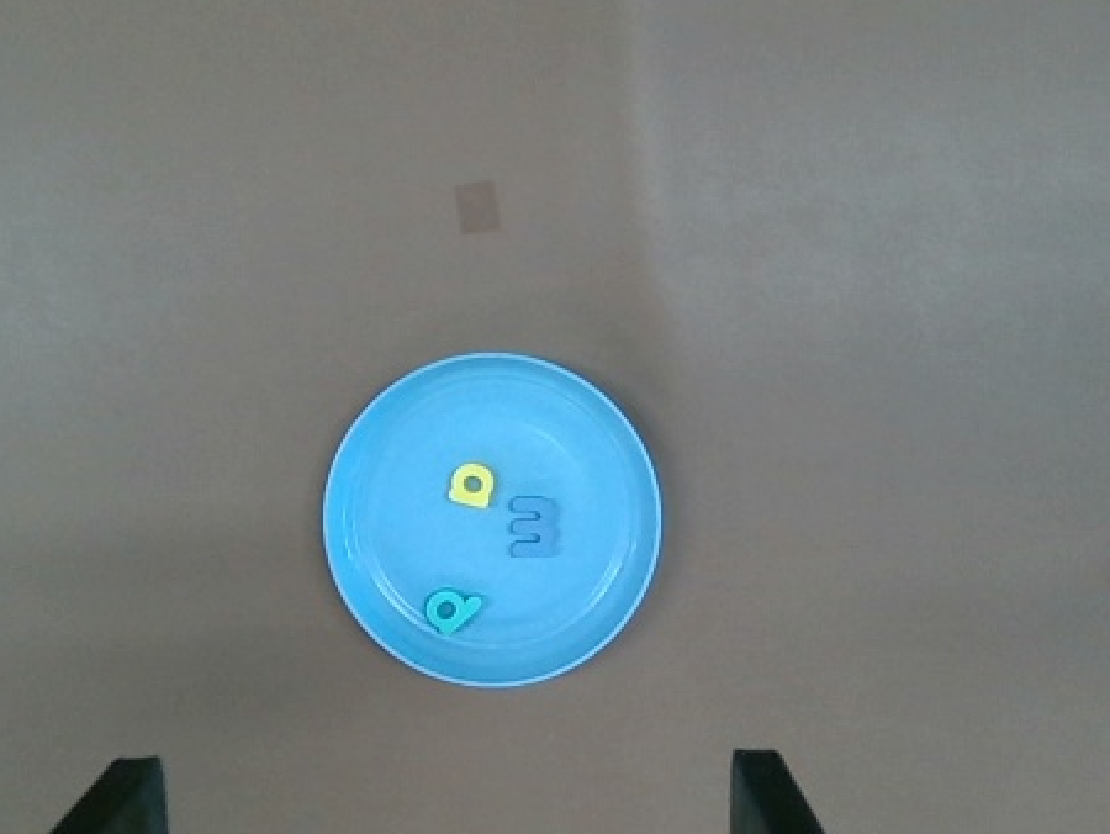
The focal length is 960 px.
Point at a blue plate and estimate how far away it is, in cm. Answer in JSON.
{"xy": [492, 492], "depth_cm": 57.8}
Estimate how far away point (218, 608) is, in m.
0.590
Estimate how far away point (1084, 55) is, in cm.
55.9
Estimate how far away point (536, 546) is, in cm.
57.9
